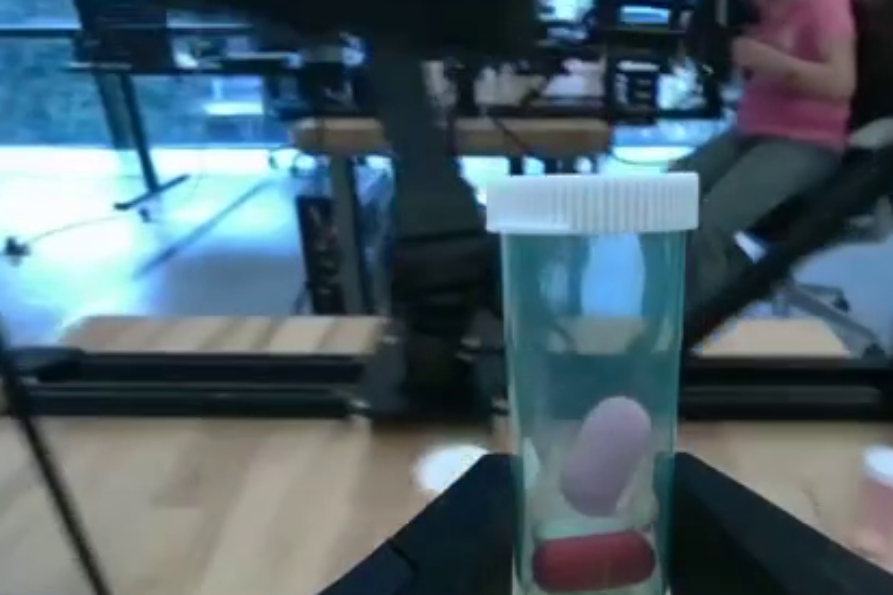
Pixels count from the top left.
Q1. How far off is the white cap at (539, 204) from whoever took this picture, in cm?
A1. 8.0 cm

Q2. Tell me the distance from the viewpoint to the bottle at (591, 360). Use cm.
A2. 8.5 cm

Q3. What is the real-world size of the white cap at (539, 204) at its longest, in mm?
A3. 24 mm

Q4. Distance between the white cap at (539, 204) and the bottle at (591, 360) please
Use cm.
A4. 1.9 cm

